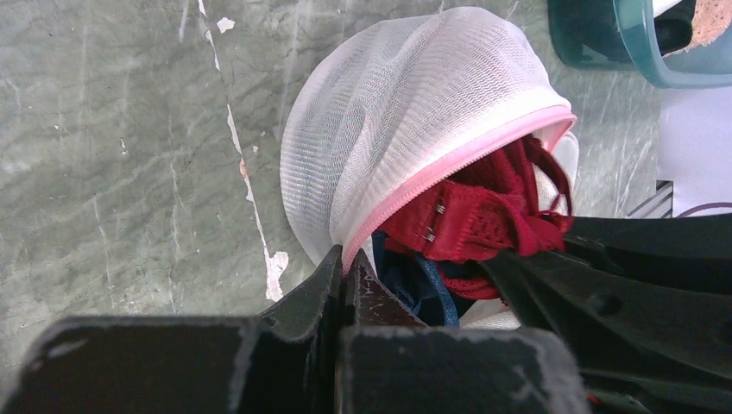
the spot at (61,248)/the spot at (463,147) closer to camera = The spot at (463,147).
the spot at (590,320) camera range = 12 centimetres.
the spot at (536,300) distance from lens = 14 centimetres.
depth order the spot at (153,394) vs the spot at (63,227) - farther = The spot at (63,227).
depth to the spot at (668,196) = 59 centimetres.
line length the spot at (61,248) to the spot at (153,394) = 16 centimetres.
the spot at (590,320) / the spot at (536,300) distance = 2 centimetres.
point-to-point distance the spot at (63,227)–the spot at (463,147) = 16 centimetres.
